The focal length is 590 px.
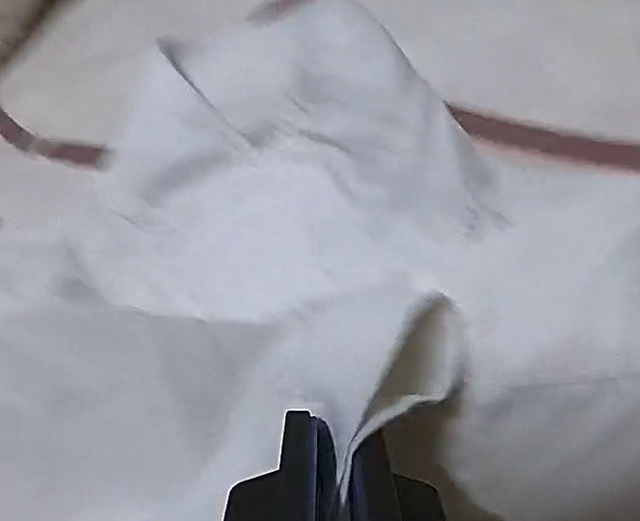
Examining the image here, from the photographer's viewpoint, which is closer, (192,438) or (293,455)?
(293,455)

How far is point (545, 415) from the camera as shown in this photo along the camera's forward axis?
0.143m

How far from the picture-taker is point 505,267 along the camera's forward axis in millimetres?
163

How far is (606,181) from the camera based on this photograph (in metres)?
0.165

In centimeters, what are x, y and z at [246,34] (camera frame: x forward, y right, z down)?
(22.7, -3.0, -9.2)

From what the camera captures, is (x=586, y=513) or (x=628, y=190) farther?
(x=628, y=190)

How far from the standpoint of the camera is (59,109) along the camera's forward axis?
0.879 ft

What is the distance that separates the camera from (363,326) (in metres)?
0.159

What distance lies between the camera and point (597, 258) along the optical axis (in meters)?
0.155

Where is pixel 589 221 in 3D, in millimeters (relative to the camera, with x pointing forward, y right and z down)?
(162, 79, -12)

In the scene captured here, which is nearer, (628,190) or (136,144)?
(628,190)

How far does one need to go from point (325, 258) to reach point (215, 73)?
0.305ft

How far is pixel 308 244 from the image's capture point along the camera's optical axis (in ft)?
0.615

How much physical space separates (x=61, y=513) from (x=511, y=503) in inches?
5.75

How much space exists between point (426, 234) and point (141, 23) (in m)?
0.195

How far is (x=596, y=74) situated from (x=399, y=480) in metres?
0.157

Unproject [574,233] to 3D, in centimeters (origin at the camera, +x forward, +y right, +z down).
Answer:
(16.1, 7.4, -0.8)

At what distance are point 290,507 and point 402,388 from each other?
6.2cm

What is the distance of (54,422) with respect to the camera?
19.1 centimetres

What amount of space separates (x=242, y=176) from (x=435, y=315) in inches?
3.44

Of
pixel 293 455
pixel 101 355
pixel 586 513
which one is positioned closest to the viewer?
pixel 293 455

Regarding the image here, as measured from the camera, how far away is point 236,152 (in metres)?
0.209

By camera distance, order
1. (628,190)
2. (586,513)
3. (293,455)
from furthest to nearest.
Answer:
1. (628,190)
2. (586,513)
3. (293,455)
